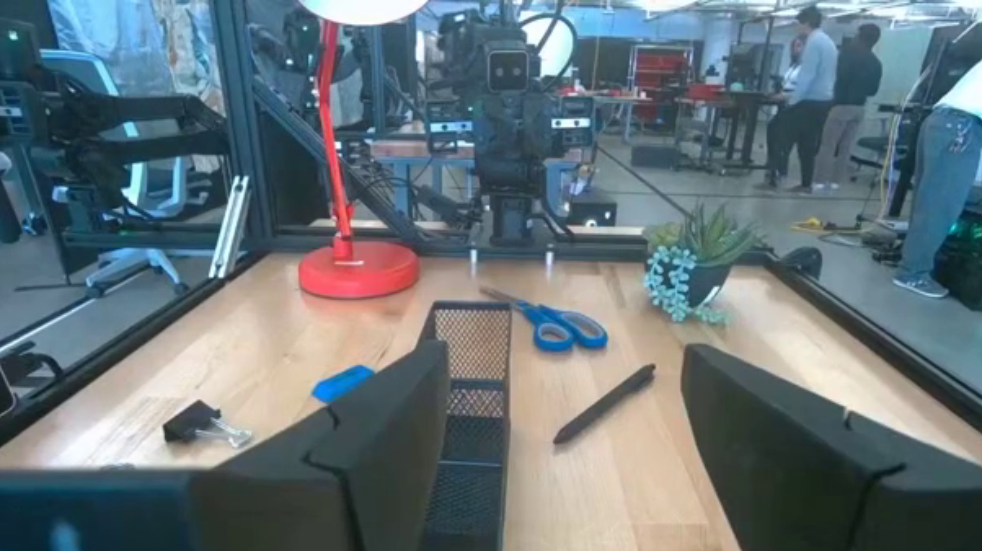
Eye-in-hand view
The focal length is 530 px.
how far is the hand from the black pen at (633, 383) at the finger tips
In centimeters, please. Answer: 36 centimeters.
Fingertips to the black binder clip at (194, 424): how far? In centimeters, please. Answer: 36 centimeters.
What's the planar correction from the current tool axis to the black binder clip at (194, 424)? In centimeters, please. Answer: Left by 24 centimeters, then down by 16 centimeters.
